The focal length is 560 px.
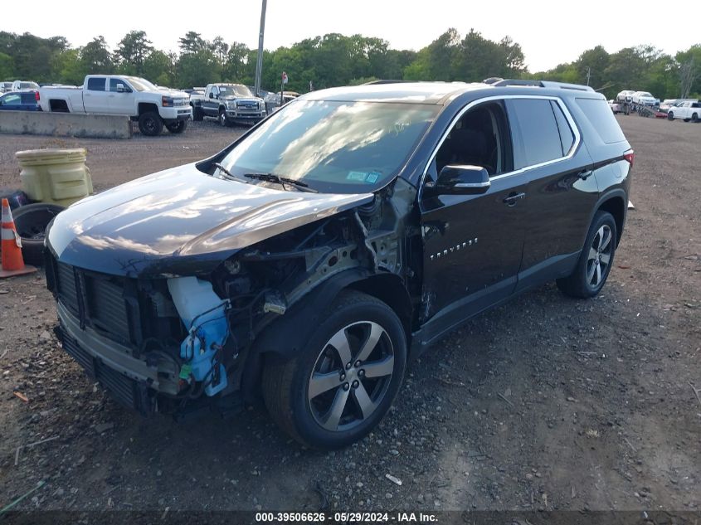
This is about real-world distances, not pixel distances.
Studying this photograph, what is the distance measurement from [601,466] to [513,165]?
2097mm

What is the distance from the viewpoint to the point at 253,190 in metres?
3.40

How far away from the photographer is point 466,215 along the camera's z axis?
362cm

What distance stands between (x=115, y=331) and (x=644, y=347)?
4.00 meters

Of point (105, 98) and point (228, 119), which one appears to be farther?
point (228, 119)

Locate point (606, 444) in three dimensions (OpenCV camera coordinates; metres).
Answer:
(1.52, 1.08, 3.32)

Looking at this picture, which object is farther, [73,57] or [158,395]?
[73,57]

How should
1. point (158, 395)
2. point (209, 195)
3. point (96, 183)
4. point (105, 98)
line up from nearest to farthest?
point (158, 395), point (209, 195), point (96, 183), point (105, 98)

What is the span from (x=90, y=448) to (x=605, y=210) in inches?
190

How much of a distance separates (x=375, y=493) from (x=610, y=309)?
3469mm

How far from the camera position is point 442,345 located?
4.45 metres

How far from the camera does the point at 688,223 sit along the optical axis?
887 centimetres

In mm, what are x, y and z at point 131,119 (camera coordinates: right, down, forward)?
(-8339, -5464, 21297)

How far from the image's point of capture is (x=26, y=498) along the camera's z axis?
2.74m

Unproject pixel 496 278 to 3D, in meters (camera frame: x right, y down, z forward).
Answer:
(1.07, 0.12, 4.10)

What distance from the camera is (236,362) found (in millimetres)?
2705

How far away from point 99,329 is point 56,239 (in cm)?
56

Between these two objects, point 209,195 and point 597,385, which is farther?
point 597,385

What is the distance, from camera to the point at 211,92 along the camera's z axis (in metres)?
25.8

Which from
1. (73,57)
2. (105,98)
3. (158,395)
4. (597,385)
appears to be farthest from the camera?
(73,57)

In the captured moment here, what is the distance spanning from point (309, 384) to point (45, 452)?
1.54 meters

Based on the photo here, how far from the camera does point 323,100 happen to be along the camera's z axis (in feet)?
14.3

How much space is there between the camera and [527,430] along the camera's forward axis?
135 inches
